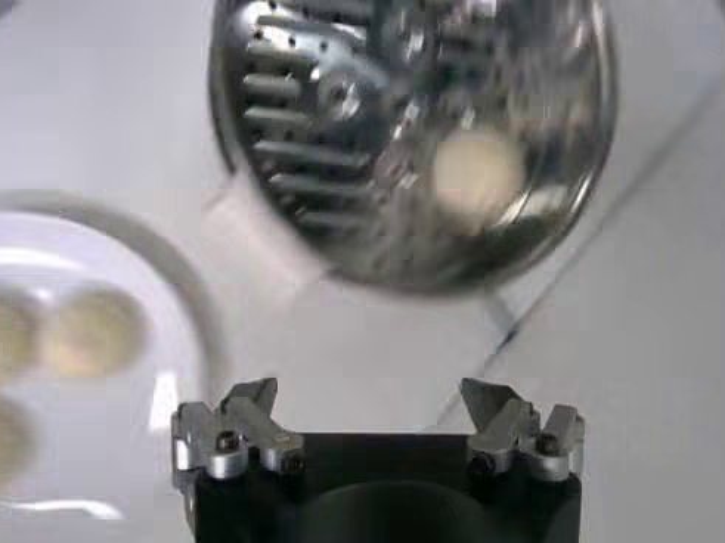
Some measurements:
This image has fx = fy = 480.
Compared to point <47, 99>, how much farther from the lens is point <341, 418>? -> 102mm.
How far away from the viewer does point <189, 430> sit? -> 158mm.
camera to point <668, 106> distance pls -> 661mm.
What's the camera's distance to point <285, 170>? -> 358mm.
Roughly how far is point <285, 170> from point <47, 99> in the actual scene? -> 248mm.
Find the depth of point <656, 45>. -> 653mm.
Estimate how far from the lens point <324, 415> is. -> 519mm.
